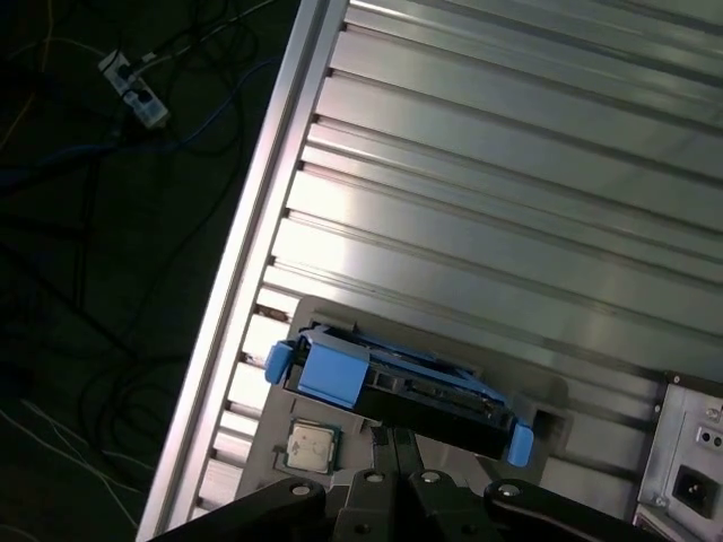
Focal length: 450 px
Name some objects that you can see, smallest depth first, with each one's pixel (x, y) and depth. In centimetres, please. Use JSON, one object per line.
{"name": "black cable", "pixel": [130, 372], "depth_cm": 117.8}
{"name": "black cable", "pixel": [128, 381], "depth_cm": 117.8}
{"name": "white power strip", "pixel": [153, 113], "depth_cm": 118.2}

